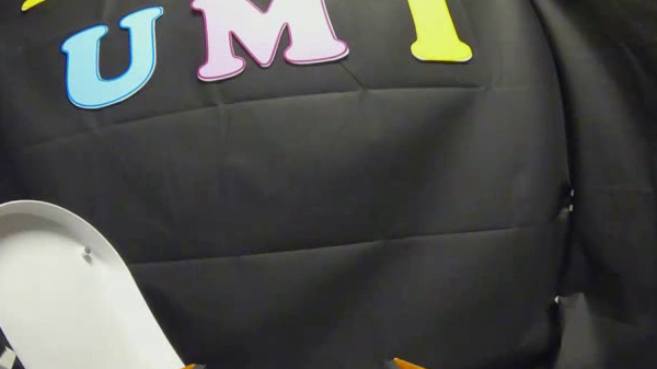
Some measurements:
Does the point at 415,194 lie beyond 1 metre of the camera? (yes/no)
No.
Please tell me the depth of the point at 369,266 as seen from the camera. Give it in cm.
Around 79.1 centimetres.
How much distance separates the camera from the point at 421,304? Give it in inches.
Around 31.4 inches.
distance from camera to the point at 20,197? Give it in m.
Around 0.744 metres.
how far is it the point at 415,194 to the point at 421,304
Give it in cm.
Around 31.0 centimetres.
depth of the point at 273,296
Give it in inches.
Around 30.9 inches.
